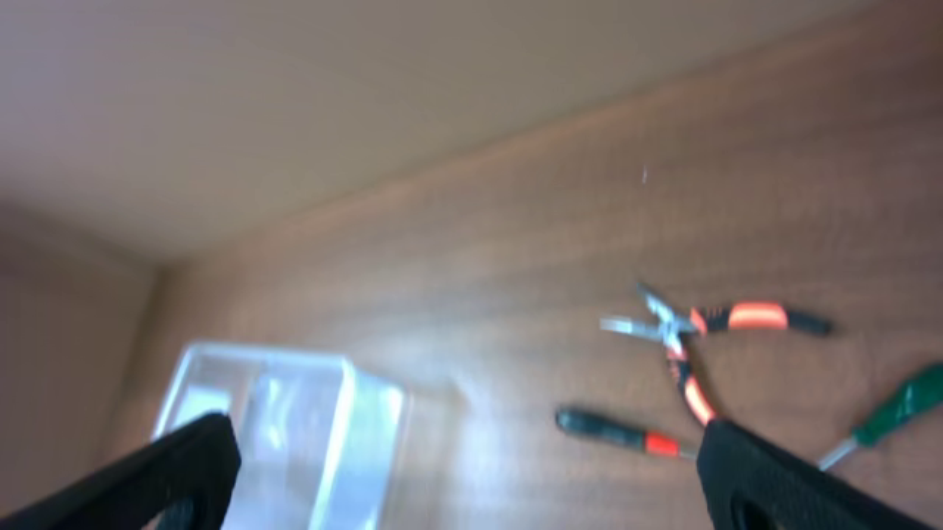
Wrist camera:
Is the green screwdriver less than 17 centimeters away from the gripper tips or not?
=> nope
